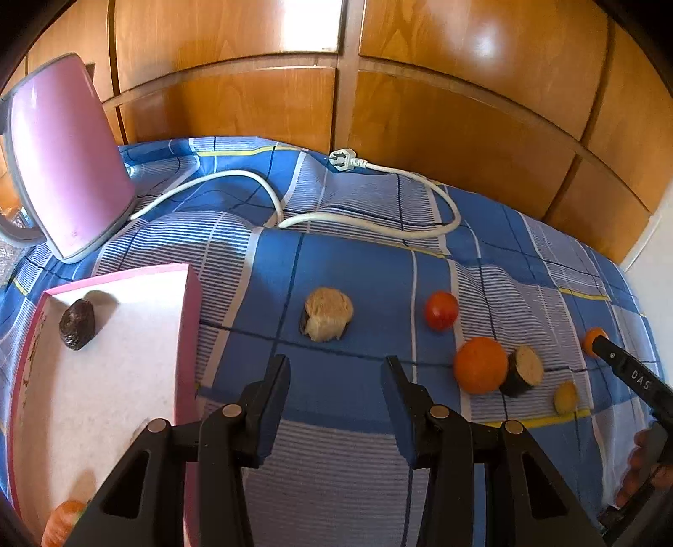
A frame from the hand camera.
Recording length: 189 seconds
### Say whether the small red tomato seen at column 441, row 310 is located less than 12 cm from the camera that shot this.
No.

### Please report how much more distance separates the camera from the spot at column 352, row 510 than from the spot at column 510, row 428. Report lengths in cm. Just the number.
4.2

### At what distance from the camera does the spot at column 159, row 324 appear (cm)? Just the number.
15.4

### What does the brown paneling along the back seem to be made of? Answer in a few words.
Varnished wood

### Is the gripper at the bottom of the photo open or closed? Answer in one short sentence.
The gripper is open.

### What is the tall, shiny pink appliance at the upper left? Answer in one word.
Kettle

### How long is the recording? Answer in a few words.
189 seconds

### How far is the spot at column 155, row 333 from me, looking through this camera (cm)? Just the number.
15.0

